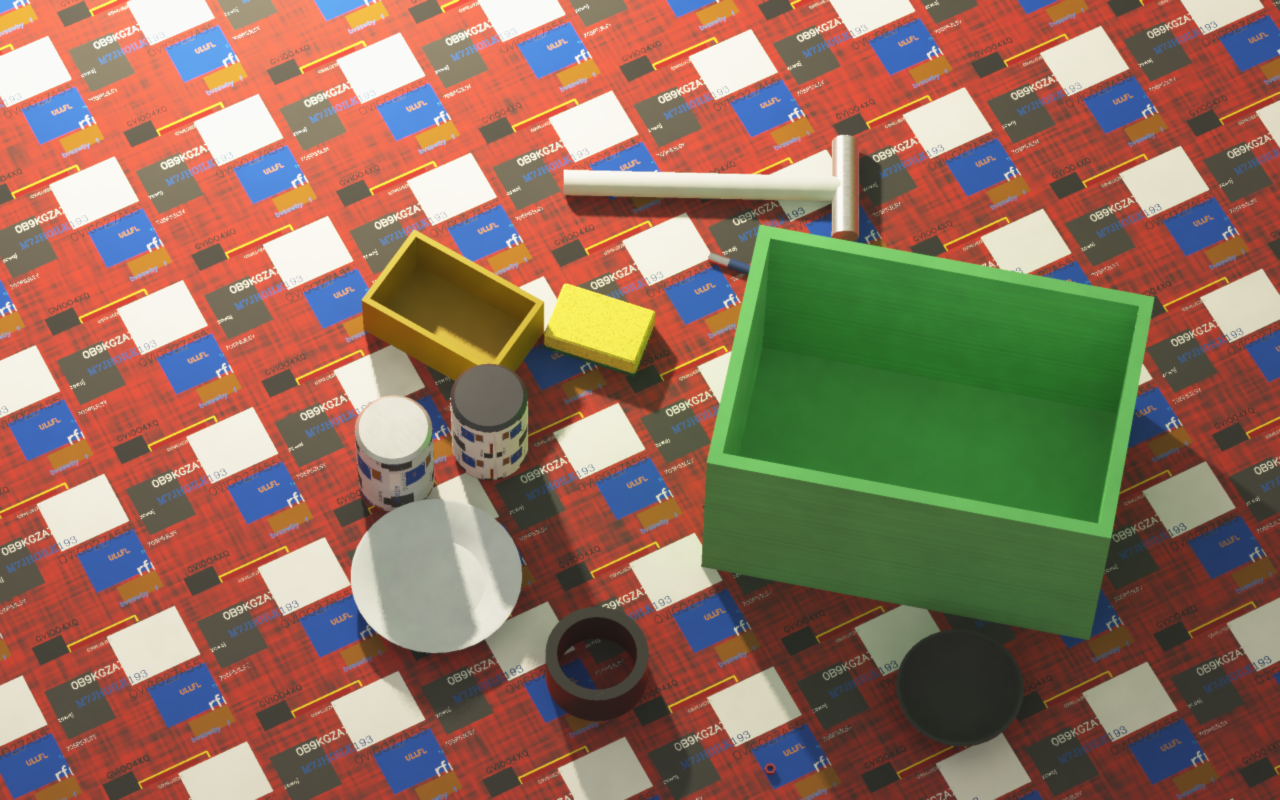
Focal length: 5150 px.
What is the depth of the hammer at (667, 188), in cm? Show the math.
Physical span ≈ 29.4 cm
Opposite edges: (564, 188), (858, 188)
Apparent span = 858 − 564 = 294 px
Distance = focal length × physical span / apparent span = 5150 × 29.4 / 294 = 515.0 cm
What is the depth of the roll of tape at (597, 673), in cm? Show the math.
Physical span ≈ 10.8 cm
Opposite edges: (597, 607), (597, 720)
Apparent span = 720 − 607 = 113 px
Distance = focal length × physical span / apparent span = 5150 × 10.8 / 113 = 492.2 cm
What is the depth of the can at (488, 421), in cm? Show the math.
Physical span ≈ 7.3 cm
Opposite edges: (451, 421), (527, 421)
Apparent span = 527 − 451 = 76 px
Distance = focal length × physical span / apparent span = 5150 × 7.3 / 76 = 494.7 cm
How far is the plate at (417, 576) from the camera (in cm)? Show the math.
Physical span ≈ 16.3 cm
Opposite edges: (351, 576), (521, 576)
Apparent span = 521 − 351 = 170 px
Distance = focal length × physical span / apparent span = 5150 × 16.3 / 170 = 493.8 cm
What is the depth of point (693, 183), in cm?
514.1
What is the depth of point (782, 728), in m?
4.890
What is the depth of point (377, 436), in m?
4.907
